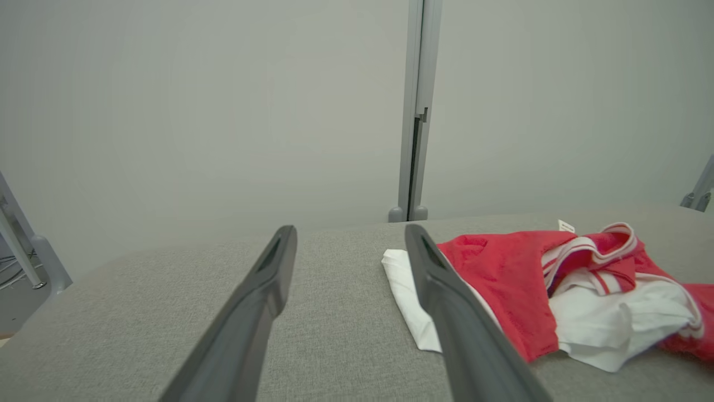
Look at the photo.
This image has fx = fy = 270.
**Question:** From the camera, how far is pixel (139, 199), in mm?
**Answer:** approximately 680 mm

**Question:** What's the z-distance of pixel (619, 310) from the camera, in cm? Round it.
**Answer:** approximately 20 cm

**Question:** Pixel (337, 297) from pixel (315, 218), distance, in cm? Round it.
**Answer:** approximately 50 cm

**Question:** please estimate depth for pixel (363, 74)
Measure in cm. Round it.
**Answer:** approximately 62 cm

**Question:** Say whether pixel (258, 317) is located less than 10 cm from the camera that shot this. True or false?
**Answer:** true

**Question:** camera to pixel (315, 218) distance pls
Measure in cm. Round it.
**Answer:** approximately 77 cm

